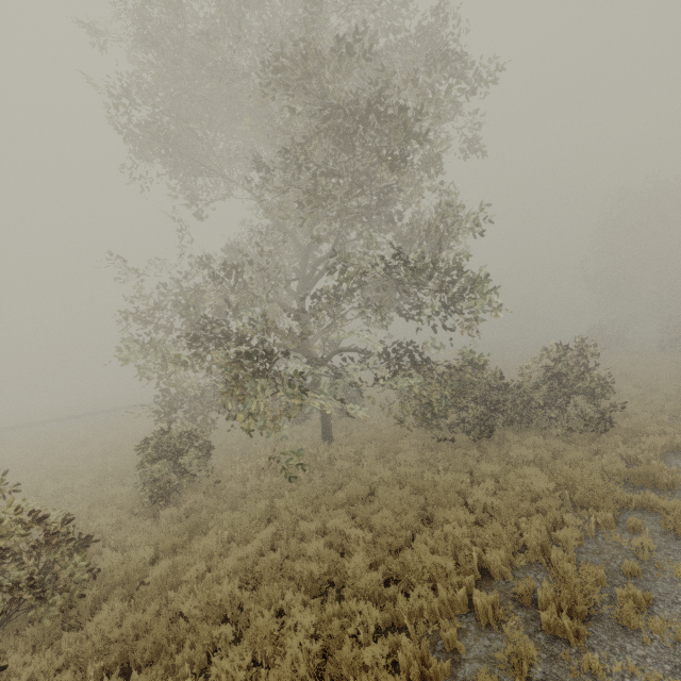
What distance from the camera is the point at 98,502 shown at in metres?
11.2

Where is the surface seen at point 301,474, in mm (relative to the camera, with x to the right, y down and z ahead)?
(-1279, 4397, 11211)

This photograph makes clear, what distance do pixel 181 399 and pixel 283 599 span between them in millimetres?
11117

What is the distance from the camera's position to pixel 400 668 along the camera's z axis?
14.6ft

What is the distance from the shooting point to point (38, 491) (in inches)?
524

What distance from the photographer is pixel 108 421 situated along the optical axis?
27781mm

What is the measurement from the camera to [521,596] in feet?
18.7

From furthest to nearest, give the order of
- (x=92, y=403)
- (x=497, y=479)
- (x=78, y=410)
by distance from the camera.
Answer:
1. (x=92, y=403)
2. (x=78, y=410)
3. (x=497, y=479)

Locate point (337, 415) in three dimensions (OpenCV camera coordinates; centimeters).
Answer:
(-15, 435, 1973)

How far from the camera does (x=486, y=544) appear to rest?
7090mm

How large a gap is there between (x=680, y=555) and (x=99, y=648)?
10.0m

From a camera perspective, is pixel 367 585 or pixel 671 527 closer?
pixel 367 585

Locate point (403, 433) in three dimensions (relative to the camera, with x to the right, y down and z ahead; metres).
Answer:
(2.82, 4.15, 15.18)

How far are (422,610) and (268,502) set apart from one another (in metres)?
6.03

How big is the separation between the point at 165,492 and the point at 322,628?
7193 mm

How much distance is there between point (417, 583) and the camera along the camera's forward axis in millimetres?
5750

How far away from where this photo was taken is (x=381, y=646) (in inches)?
191

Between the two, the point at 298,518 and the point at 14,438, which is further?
the point at 14,438

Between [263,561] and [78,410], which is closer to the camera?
[263,561]

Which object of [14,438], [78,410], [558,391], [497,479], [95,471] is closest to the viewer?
[497,479]

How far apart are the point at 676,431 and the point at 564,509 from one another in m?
7.27
